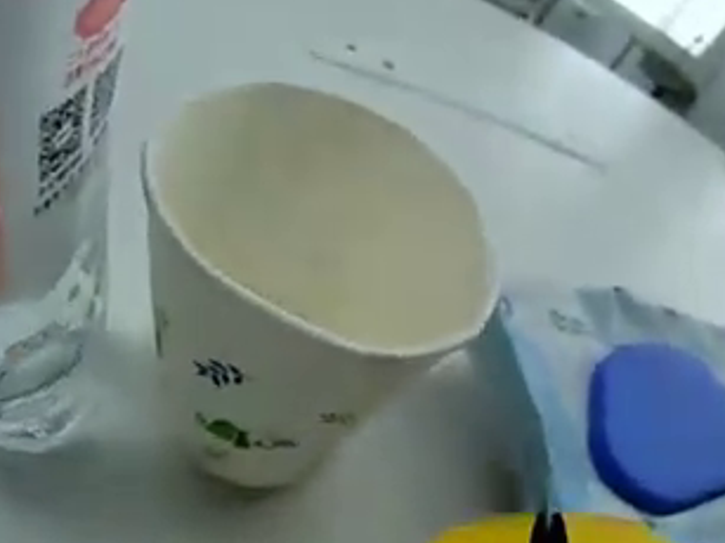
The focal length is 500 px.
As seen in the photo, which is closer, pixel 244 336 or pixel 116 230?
pixel 244 336

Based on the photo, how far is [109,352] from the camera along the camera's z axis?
137 millimetres

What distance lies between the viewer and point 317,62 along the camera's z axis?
326mm

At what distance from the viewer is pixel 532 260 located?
0.256 m

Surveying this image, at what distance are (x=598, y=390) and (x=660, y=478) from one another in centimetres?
3.8

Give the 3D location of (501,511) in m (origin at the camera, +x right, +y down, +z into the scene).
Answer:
(0.041, 0.077, 0.142)

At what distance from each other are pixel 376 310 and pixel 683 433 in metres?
0.129

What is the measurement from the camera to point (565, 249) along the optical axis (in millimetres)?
280

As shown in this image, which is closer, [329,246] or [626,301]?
[329,246]

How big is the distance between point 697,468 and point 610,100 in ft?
2.309

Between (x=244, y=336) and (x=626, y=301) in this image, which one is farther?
(x=626, y=301)

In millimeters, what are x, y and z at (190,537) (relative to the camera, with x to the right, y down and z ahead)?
(-49, 63, 110)

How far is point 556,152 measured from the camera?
39.3cm

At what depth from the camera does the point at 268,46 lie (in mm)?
318

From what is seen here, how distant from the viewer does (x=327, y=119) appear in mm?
115

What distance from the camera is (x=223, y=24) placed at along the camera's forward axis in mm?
318

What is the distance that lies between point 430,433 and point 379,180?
0.280 feet
